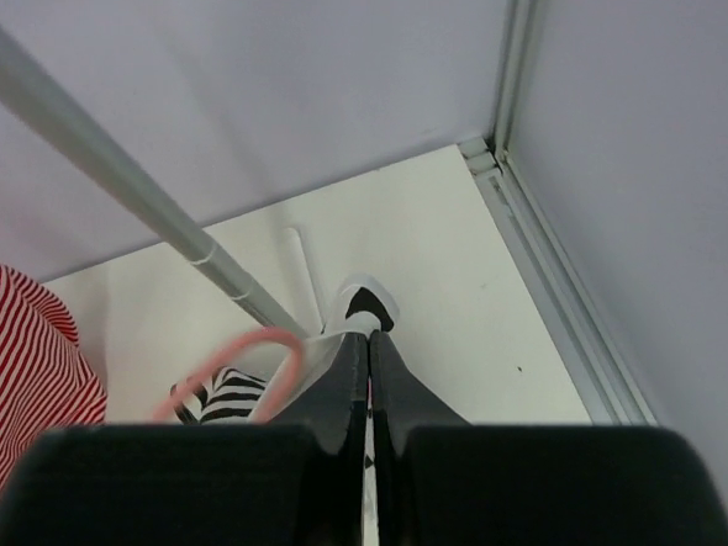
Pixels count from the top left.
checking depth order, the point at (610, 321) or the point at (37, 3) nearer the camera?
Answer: point at (37, 3)
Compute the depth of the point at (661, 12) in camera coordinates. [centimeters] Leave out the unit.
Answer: 35.0
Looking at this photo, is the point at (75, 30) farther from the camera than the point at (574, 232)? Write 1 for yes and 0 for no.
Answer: 0
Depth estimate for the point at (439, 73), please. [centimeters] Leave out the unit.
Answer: 57.9
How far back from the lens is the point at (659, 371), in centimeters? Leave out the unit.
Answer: 51.5
